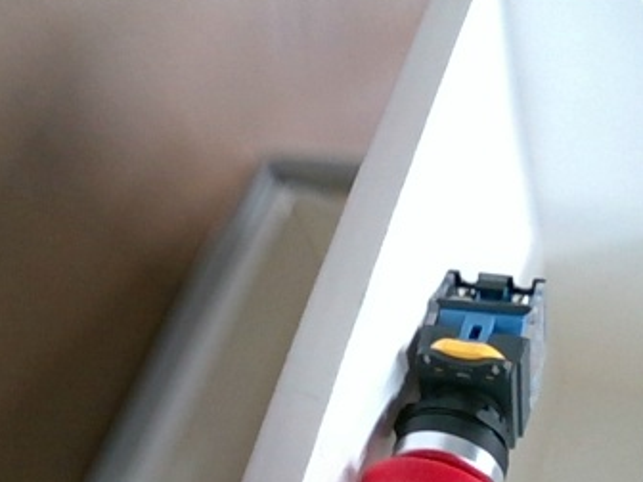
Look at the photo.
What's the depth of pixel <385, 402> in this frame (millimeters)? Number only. 203
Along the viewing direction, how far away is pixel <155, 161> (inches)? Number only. 12.8
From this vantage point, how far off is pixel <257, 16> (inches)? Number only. 14.7
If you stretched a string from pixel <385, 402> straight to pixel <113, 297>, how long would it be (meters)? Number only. 0.153
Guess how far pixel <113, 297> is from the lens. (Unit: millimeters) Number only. 312
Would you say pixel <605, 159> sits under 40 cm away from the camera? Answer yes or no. Yes.
